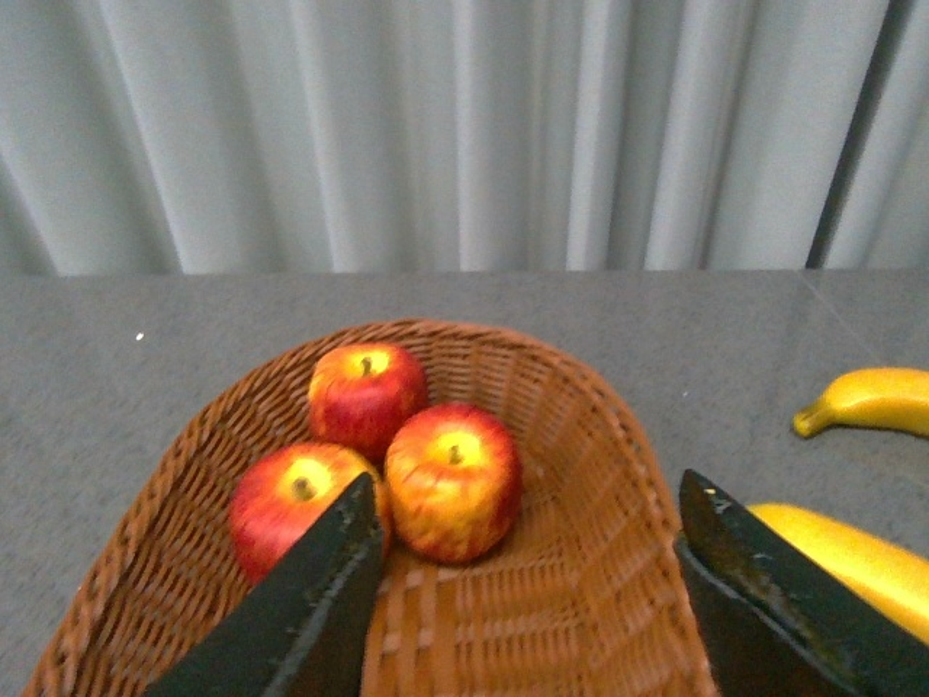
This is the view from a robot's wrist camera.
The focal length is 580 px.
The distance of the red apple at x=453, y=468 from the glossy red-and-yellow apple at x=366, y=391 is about 3in.
